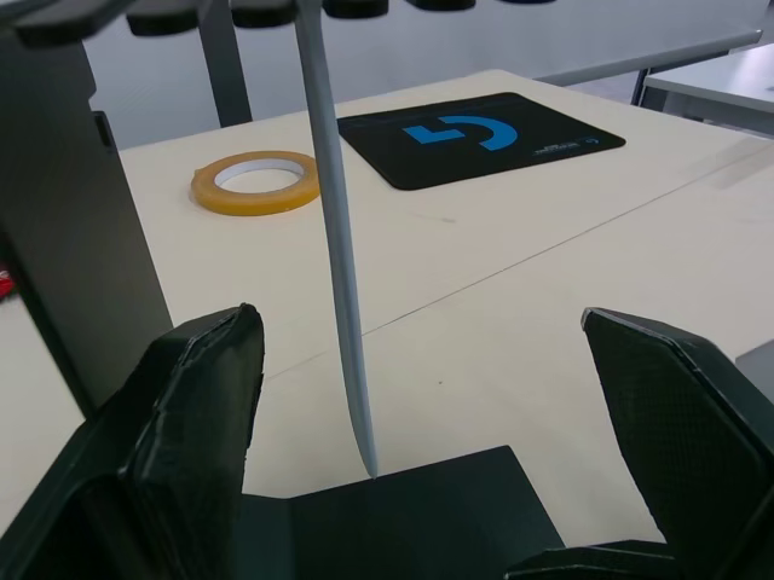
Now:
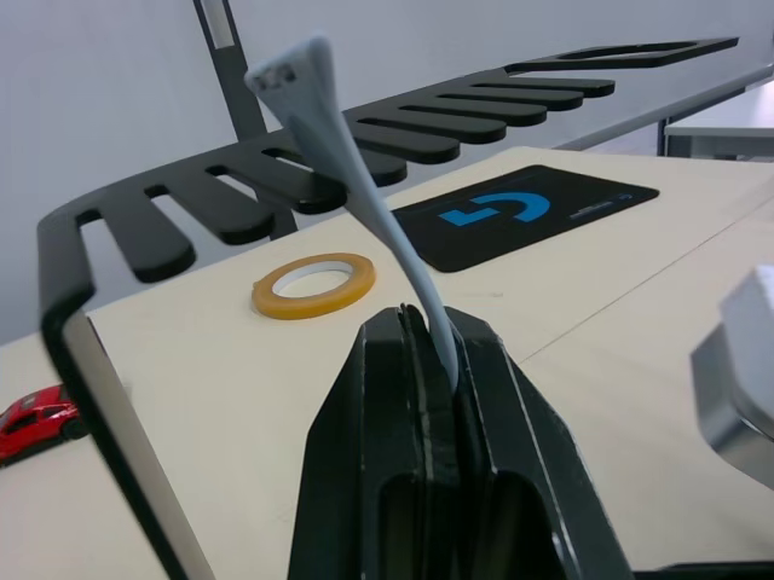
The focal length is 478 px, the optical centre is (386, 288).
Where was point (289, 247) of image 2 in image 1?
[240, 137]
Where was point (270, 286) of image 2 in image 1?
[212, 177]
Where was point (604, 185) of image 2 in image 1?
[573, 125]
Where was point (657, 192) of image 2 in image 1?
[623, 141]
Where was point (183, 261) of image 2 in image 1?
moved
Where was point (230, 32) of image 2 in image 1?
out of view
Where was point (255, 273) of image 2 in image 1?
[199, 161]
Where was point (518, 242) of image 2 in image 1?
[478, 169]
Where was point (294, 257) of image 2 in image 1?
[243, 150]
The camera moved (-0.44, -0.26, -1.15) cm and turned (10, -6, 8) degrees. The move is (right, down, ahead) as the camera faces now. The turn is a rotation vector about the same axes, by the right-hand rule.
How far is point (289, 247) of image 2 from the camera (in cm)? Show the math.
Same point in image 1: (240, 137)
Lens distortion: small
Without the rotation = (240, 137) rotated by (-10, 6, -8) degrees = (285, 244)
Disparity in x = 285 − 289 = -4 px, too small to triangulate
Depth by eye ≈ 64.3 cm
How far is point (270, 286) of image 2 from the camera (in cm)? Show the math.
Same point in image 1: (212, 177)
Lens distortion: small
Without the rotation = (212, 177) rotated by (-10, 6, -8) degrees = (262, 285)
Disparity in x = 262 − 270 = -8 px, too small to triangulate
Depth by eye ≈ 46.1 cm
